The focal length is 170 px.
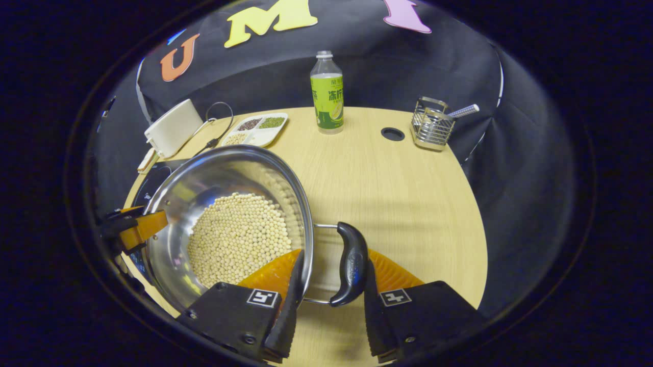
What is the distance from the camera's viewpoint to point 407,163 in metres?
0.292

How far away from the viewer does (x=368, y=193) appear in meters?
0.255

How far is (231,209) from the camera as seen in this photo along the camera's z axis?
0.214 m

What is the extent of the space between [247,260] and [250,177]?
0.130m

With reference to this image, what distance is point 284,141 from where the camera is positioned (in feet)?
1.148

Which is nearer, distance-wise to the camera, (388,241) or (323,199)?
(388,241)

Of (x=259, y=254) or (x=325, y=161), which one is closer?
(x=259, y=254)

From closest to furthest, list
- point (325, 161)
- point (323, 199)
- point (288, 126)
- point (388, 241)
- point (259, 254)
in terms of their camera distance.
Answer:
point (259, 254) < point (388, 241) < point (323, 199) < point (325, 161) < point (288, 126)

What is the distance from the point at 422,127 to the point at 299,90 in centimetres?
42.8

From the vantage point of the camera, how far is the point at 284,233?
189 millimetres

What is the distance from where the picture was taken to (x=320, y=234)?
0.217 metres

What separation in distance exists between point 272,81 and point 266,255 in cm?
59.0

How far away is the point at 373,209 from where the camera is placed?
237mm

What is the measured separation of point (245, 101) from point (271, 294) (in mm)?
681

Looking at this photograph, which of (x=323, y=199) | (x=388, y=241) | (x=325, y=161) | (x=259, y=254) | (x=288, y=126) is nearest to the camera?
(x=259, y=254)

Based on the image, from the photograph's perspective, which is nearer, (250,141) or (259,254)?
(259,254)

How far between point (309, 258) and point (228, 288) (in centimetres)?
6.7

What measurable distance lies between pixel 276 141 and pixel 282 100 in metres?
0.287

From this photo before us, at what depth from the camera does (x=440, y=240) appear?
194 mm

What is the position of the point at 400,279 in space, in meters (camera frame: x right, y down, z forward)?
(0.047, 0.068, 0.083)

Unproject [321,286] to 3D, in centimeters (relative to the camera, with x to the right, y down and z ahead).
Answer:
(-0.9, 14.3, 17.1)

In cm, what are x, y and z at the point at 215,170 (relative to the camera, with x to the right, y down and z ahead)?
(-17.4, -3.0, 20.6)

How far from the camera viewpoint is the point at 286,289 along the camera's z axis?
3.08 inches
